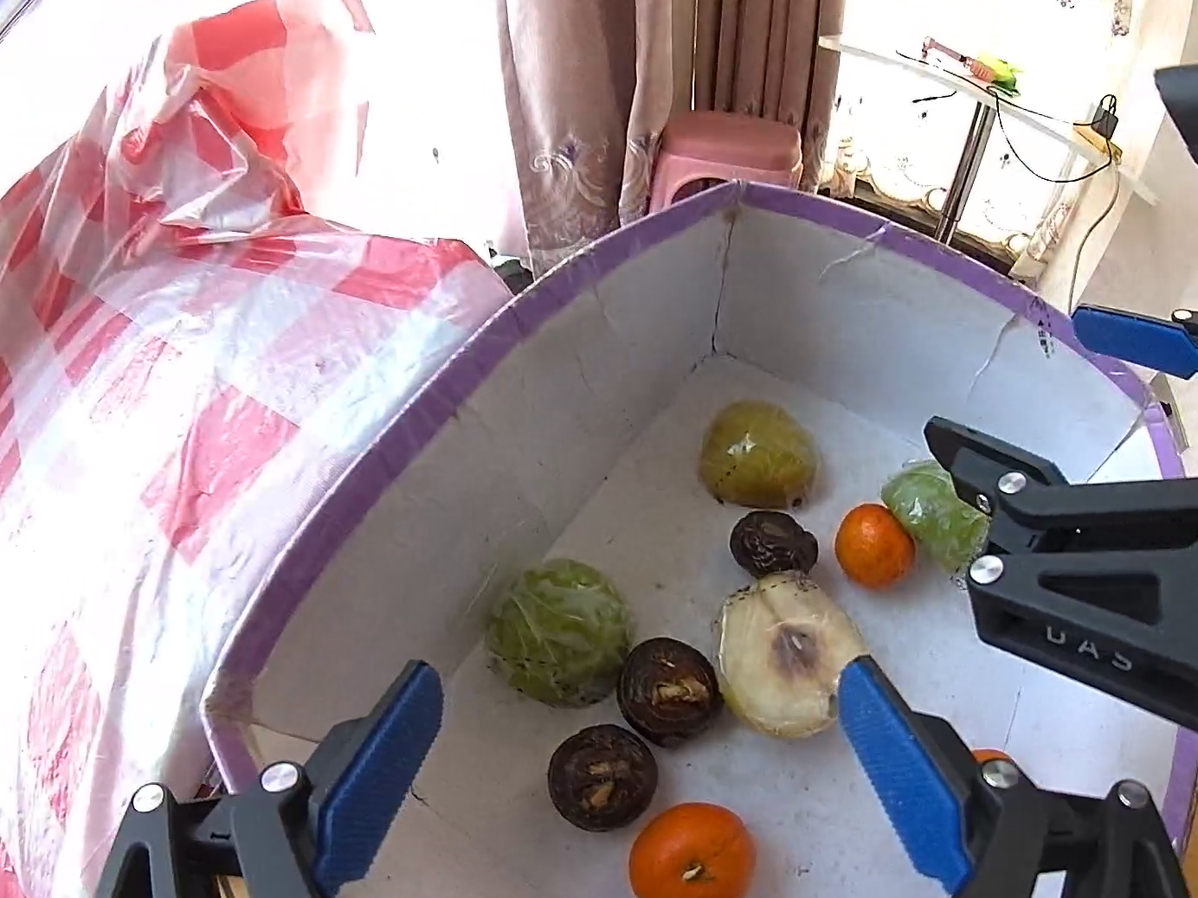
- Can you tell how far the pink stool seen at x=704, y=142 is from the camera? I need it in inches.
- Roughly 32.1 in from the viewpoint.
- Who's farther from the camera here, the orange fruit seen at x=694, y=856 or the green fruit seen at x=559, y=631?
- The green fruit, I'd say.
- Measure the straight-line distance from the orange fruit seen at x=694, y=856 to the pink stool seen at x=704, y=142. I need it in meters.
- roughly 1.064 m
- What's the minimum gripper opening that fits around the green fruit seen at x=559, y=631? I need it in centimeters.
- I'd estimate 5.3 cm.
